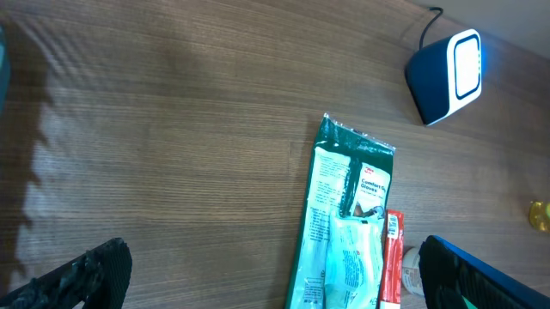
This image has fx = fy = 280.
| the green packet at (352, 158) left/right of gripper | right |
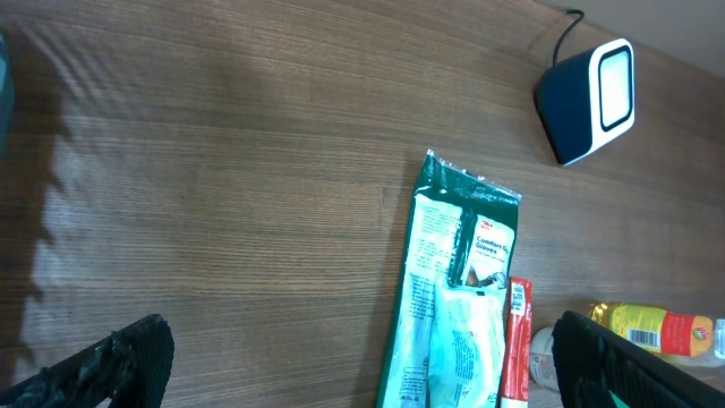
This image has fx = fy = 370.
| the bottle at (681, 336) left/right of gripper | right |
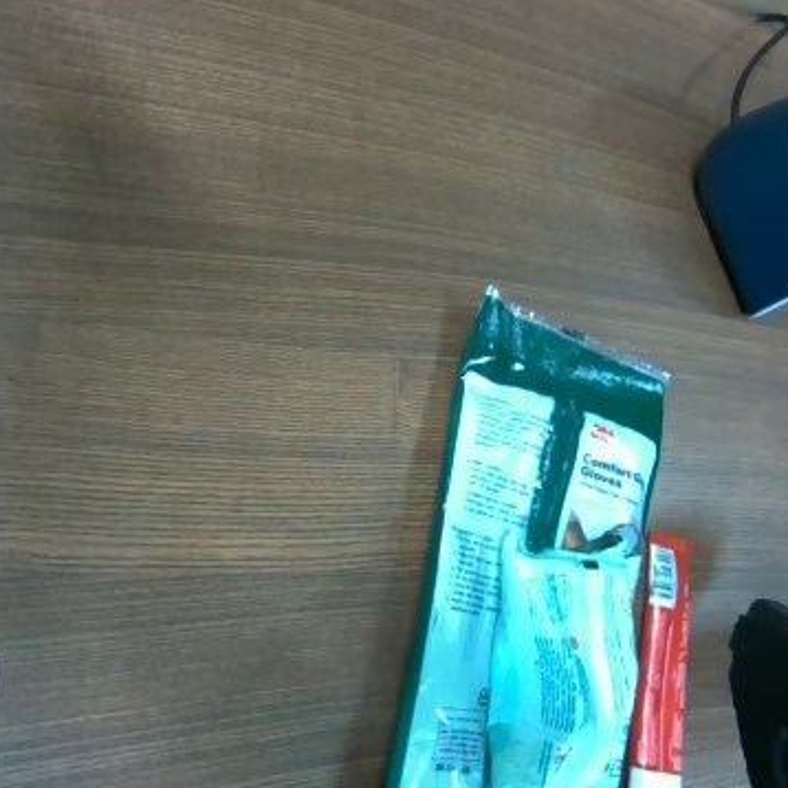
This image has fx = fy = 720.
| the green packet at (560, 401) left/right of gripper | right |
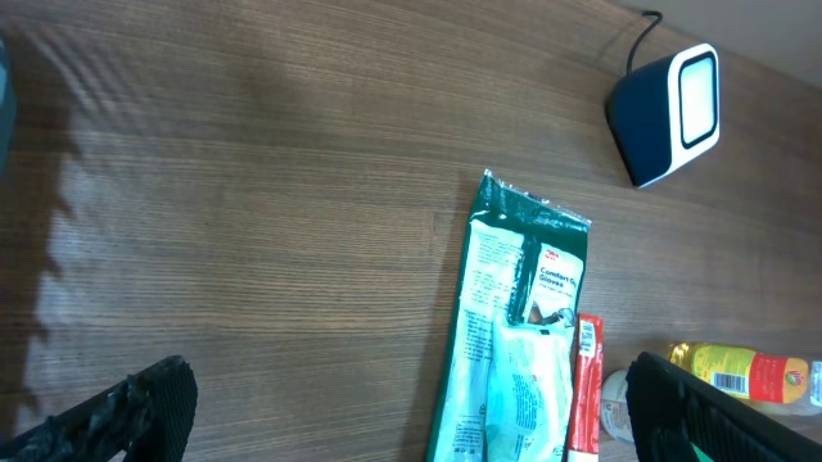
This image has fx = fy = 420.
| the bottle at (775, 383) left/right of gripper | right |
